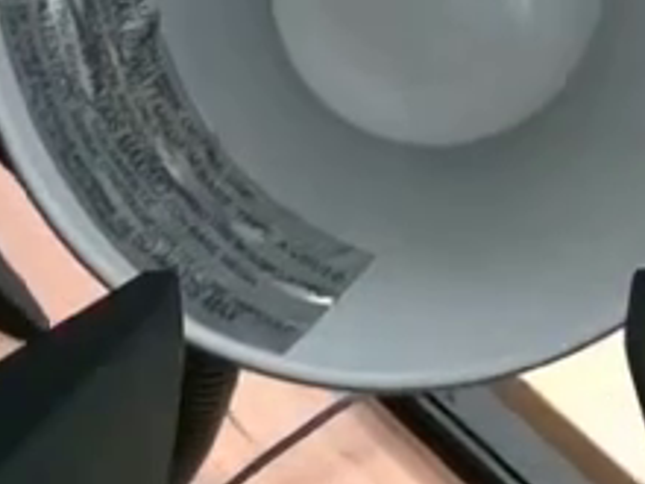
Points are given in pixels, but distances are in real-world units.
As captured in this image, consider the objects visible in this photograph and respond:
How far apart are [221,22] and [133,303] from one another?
10.2 centimetres

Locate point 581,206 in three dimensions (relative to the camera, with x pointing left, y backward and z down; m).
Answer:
(-0.044, -0.163, -0.006)

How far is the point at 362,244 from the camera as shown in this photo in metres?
0.18

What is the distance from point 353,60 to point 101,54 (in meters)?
0.05

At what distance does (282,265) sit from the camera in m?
0.17

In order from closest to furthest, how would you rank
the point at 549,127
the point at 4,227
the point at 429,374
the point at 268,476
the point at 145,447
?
1. the point at 145,447
2. the point at 429,374
3. the point at 549,127
4. the point at 268,476
5. the point at 4,227

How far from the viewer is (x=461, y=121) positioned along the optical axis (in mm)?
182

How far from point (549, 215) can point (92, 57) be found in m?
0.09

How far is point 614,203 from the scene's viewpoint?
0.16 m

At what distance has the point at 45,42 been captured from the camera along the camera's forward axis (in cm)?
16.1

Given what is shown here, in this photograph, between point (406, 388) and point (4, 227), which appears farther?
point (4, 227)

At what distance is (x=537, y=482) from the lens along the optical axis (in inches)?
21.62

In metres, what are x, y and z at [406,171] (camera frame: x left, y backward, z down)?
(-0.016, -0.184, -0.014)

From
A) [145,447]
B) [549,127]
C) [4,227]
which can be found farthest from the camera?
[4,227]

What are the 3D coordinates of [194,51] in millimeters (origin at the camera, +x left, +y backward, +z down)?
(25, -183, -37)

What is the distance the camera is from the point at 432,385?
14.7 centimetres

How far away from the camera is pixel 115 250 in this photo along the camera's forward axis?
161mm

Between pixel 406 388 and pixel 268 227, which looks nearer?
pixel 406 388

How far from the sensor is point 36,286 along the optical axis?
1.722ft

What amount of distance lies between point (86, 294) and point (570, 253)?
416 millimetres

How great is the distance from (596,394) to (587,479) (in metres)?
0.07

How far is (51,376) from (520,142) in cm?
11.9

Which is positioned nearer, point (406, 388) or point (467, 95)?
point (406, 388)
